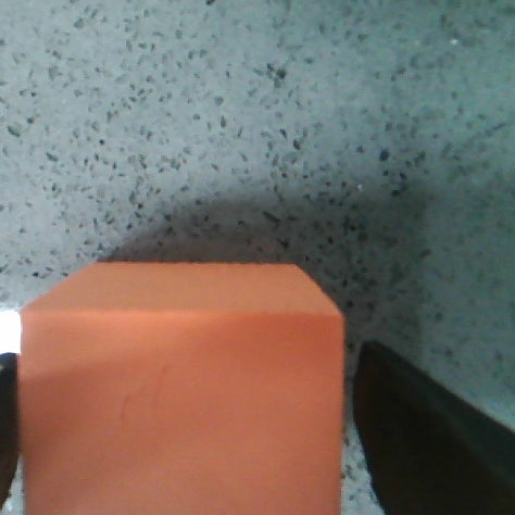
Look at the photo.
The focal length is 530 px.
- How far is the orange cube from the tool's pointing line, up or down, in the wrist camera image? Answer in a sentence.
- You need 12 millimeters up.
- how far is the orange cube off the gripper centerline, left or right? Tell me briefly.
- Roughly 4 millimeters to the left.
- Guess how far the orange cube is from the lens. Answer in a sentence.
- It's about 98 millimeters away.
